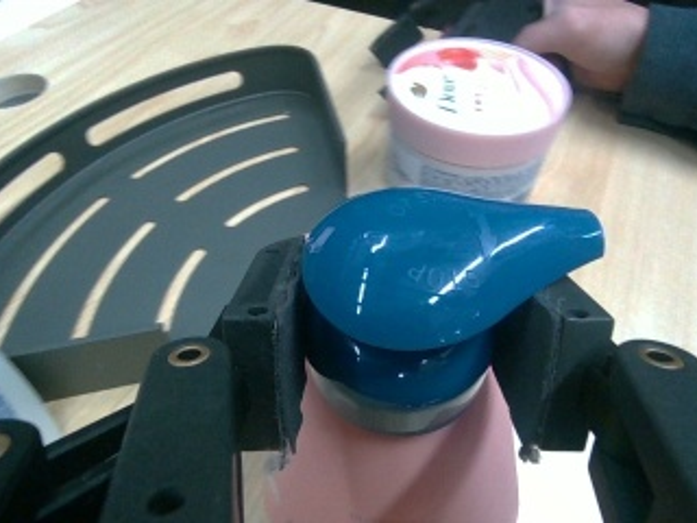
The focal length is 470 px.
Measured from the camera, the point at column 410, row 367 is three inches away.
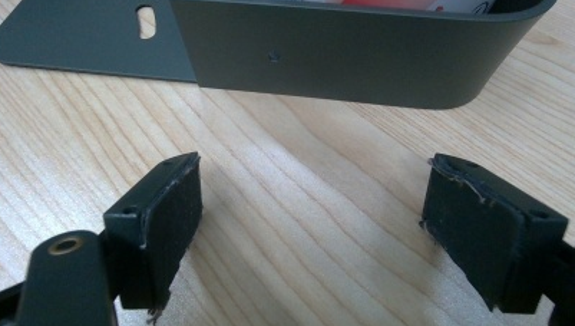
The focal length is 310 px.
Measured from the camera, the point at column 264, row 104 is five inches away.
